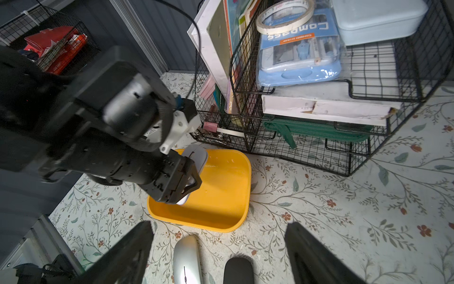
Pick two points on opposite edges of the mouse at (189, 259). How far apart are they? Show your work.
Real size: about 5.7 cm
Edge pixels: (173, 260), (199, 259)
Size in the image = sqrt((199 - 173)^2 + (260 - 259)^2) = 26 px
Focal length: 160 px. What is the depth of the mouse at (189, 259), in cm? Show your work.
Distance from the camera = focal length * real size / size in the image = 160 * 5.7 / 26 = 35.1 cm
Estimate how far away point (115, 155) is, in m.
0.160
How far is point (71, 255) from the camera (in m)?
0.438
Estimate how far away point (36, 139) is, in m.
0.111
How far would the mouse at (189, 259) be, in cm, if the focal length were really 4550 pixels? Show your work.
Distance from the camera = focal length * real size / size in the image = 4550 * 5.7 / 26 = 997.5 cm
